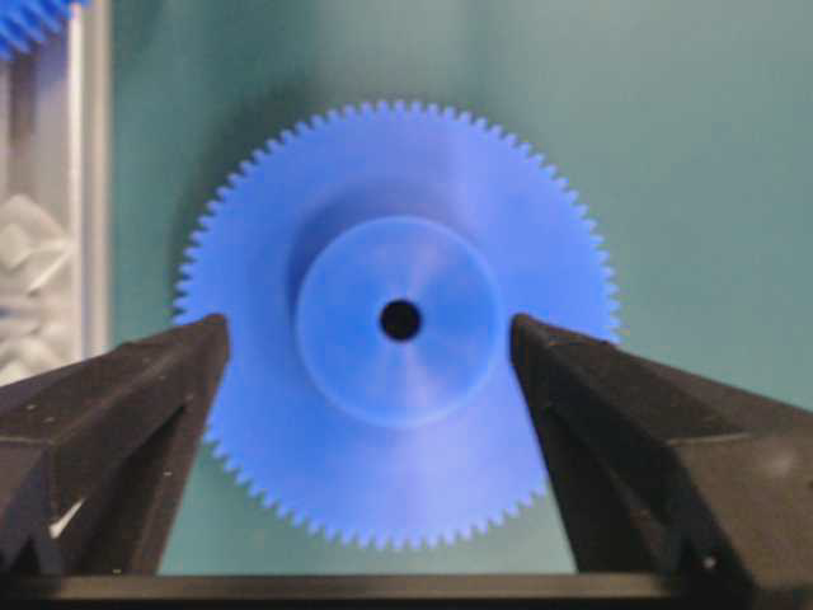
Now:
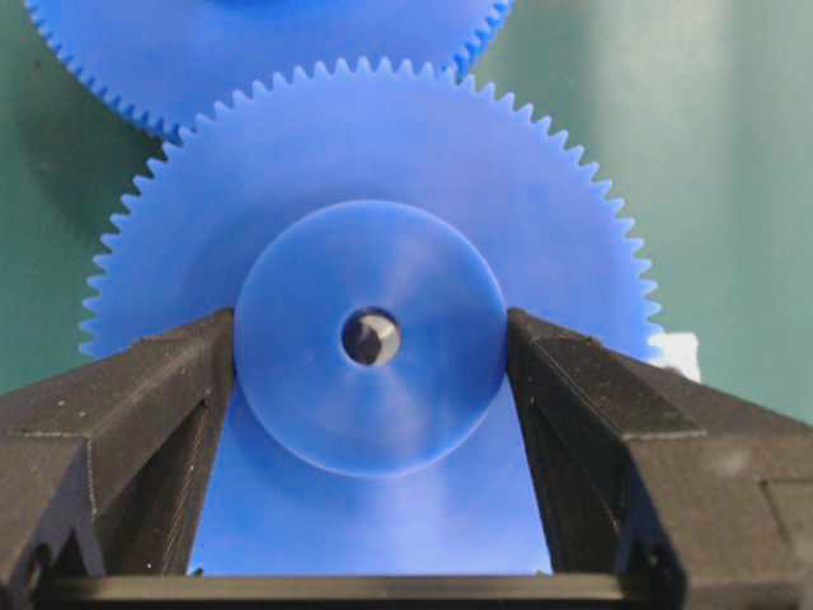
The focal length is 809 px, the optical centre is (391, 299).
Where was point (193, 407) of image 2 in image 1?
on the gripper
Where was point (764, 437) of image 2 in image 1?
on the gripper
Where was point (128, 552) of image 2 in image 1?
on the gripper
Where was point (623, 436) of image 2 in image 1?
on the gripper
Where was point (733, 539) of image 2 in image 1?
on the gripper
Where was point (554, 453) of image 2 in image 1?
on the gripper
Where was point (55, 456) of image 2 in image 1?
on the gripper
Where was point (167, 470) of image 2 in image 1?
on the gripper
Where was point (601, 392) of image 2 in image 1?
on the gripper
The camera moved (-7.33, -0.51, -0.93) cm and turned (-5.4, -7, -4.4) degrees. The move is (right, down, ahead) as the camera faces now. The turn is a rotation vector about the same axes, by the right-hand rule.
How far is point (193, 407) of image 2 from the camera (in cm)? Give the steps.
In image 1: it moves with the camera, so can't triangulate
Estimated depth ~ 14.1 cm
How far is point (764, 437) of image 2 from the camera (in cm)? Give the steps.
In image 1: it moves with the camera, so can't triangulate
Estimated depth ~ 9.6 cm
